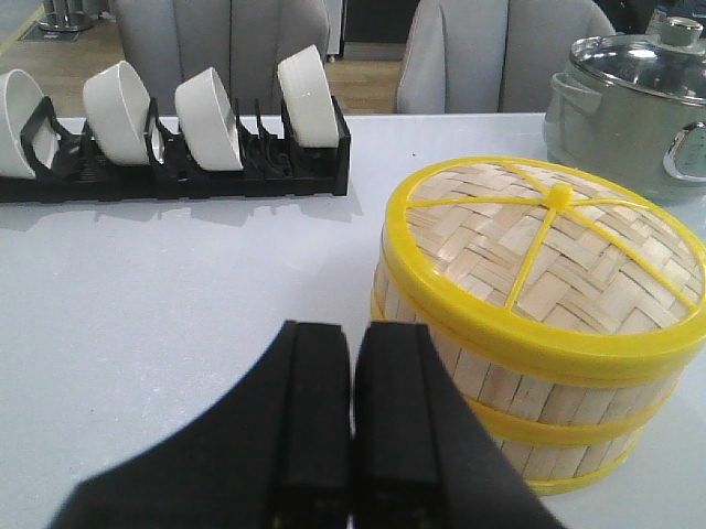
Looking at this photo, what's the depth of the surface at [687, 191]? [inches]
Looks like 26.5 inches.
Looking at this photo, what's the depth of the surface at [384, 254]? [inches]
Looks like 14.4 inches.
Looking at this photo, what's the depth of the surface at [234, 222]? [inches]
Looks like 23.3 inches.
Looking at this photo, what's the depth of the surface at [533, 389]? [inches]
Looks like 12.1 inches.
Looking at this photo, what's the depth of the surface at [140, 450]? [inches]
Looks like 14.5 inches.
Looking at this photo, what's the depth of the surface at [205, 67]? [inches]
Looks like 54.1 inches.
